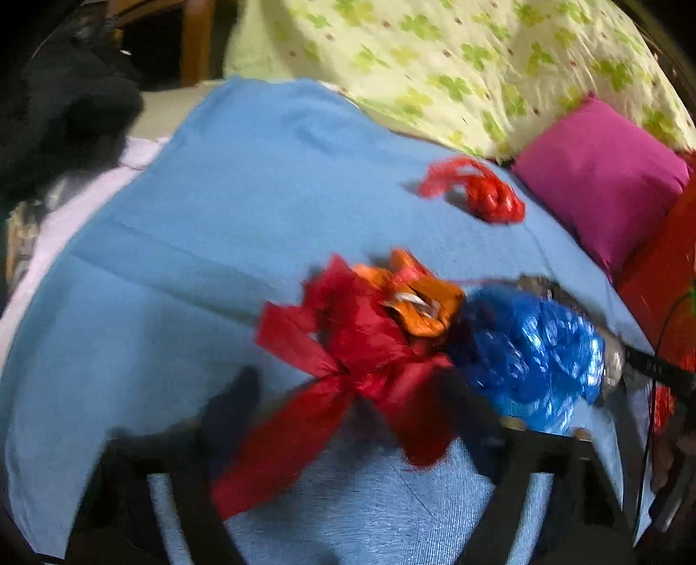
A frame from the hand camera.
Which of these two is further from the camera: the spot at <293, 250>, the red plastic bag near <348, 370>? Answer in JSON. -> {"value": "spot at <293, 250>"}
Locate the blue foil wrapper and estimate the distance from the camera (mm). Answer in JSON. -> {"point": [530, 352], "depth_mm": 99}
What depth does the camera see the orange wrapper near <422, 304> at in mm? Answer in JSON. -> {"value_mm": 136}
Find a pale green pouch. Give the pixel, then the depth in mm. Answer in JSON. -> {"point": null, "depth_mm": null}
